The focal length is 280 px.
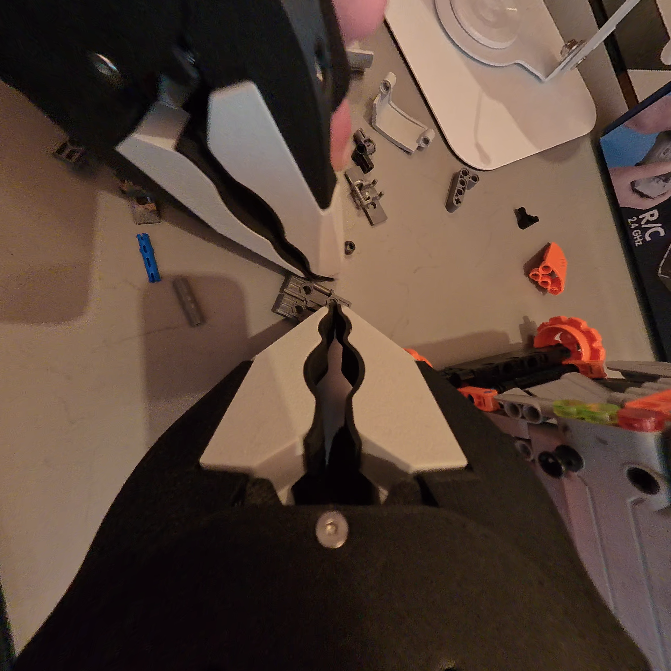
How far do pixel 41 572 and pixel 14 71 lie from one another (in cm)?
17.3

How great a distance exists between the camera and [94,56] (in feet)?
0.21

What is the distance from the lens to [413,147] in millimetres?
189

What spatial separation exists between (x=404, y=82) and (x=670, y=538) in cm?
26.4

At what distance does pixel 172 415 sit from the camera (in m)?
0.14

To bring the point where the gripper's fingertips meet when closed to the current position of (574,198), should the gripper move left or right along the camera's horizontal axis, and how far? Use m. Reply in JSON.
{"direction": "right", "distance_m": 0.193}

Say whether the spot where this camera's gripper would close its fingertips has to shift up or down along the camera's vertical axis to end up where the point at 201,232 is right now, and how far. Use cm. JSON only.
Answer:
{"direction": "up", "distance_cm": 4.0}

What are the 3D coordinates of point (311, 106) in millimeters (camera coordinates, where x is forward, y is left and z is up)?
(66, 6, 54)

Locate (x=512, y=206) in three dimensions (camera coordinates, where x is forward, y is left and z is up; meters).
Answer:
(0.210, -0.132, 0.096)

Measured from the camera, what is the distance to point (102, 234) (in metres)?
0.14

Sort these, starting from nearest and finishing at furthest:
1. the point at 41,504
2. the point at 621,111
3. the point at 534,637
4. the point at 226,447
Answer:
the point at 534,637
the point at 226,447
the point at 41,504
the point at 621,111

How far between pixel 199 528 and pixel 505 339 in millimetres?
202

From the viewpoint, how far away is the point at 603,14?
10.90 inches

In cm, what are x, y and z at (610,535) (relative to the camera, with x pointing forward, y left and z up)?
(7.6, -7.4, -5.4)

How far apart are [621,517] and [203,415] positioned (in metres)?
0.11

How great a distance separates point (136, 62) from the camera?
6.2cm

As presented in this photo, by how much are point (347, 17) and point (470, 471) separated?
120 millimetres

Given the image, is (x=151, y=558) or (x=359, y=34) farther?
(x=359, y=34)

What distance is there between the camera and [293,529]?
49mm

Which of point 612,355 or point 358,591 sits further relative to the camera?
point 612,355

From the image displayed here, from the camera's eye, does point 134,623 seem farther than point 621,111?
No

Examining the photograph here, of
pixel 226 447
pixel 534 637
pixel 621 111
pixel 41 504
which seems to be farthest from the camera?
pixel 621 111

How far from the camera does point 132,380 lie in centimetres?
13.2

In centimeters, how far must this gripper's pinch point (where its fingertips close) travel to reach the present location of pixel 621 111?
34.6

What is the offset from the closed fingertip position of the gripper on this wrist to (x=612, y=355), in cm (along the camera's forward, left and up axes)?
(6.3, -21.2, -3.0)

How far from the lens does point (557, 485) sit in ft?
0.29

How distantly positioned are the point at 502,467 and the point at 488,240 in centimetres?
18.2
